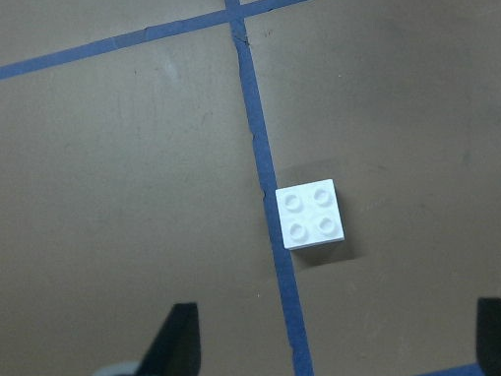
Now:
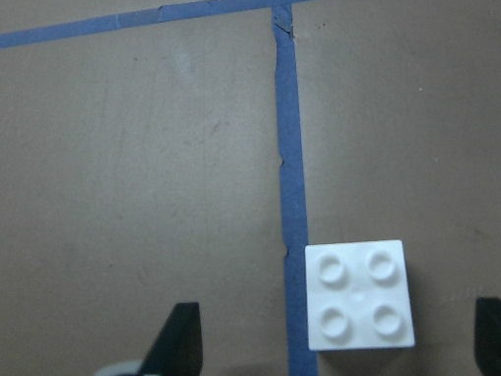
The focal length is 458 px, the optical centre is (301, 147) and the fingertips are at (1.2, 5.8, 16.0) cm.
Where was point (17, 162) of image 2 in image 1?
[65, 158]
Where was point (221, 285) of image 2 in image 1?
[225, 221]
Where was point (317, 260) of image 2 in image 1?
[283, 197]
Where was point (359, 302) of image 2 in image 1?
[310, 218]
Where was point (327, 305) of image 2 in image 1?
[292, 222]
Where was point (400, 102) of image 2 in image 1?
[326, 87]
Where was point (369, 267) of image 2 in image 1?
[314, 197]
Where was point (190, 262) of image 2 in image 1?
[202, 209]
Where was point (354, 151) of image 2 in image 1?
[300, 123]
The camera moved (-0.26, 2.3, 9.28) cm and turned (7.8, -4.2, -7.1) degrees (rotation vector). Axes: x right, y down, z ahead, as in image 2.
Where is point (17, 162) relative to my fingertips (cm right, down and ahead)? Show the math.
Same point in image 1: (65, 158)
Lens distortion: small
Corrected for the turn = (65, 158) rotated by (-7.8, 4.2, 7.1) degrees = (101, 193)
Disparity in x = 101 − 17 = 84 px
Pixels from centre = 101 − 301 = -200 px
Depth = (focal length × move right − pixels from centre × move ahead) ÷ disparity = (458 × (-0.26) − (-200) × 9.28) ÷ 84 = (-119.08 − (-1856)) ÷ 84 = 1736.92 ÷ 84 = 20.7 cm
Right of the camera = (x − centre x) × depth ÷ focal length = (17 − 301) × 20.7 ÷ 458 = -12.8 cm
Down from the camera = (y − centre y) × depth ÷ focal length = (162 − 147) × 20.7 ÷ 458 = 0.7 cm
Offset = (right, down, depth) − fingertips = (-12.8, 0.7, 20.7) − (1.2, 5.8, 16.0) = (-14.0, -5.1, 4.7) cm
If I closed now, would that point be between the fingertips? no
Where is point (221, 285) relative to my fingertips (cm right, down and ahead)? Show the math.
Same point in image 1: (225, 221)
Lens distortion: small, but the parallax is too slight for a reliable depth
Estimated depth ≈ 17.1 cm
Right of the camera = (x − centre x) × depth ÷ focal length = (221 − 301) × 17.1 ÷ 458 = -3.0 cm
Down from the camera = (y − centre y) × depth ÷ focal length = (285 − 147) × 17.1 ÷ 458 = 5.2 cm
Offset = (right, down, depth) − fingertips = (-3.0, 5.2, 17.1) − (1.2, 5.8, 16.0) = (-4.2, -0.6, 1.1) cm
If I closed now, would that point be between the fingertips? maybe
